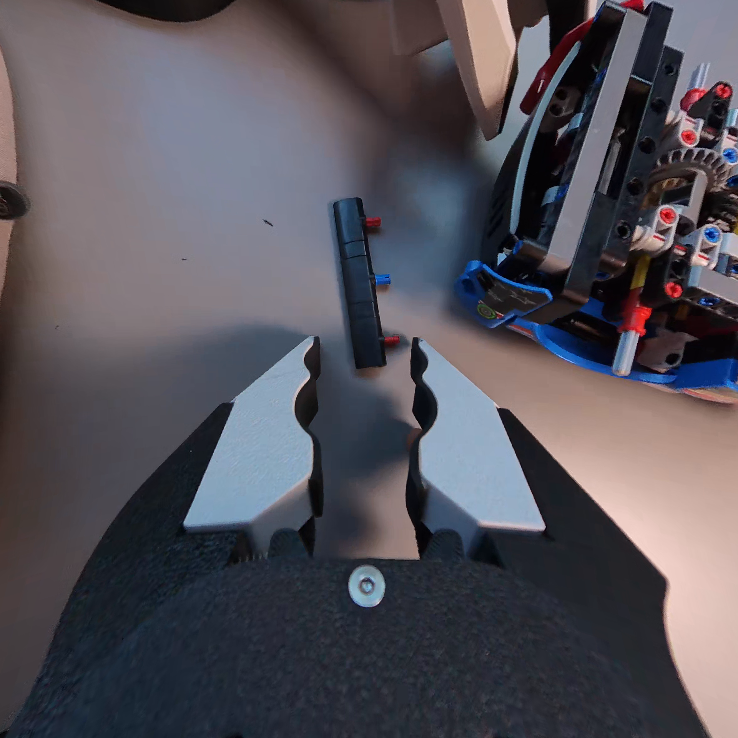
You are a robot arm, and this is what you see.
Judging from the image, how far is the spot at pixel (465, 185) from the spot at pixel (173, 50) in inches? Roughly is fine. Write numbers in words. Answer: Seven inches.
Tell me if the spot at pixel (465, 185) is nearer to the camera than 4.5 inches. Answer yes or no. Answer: No.
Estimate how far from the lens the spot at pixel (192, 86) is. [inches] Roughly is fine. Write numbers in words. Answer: Seven inches.
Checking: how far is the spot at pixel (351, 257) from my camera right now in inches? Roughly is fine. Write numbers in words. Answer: Six inches.
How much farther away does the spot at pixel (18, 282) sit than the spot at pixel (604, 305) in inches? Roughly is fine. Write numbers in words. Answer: One inch.
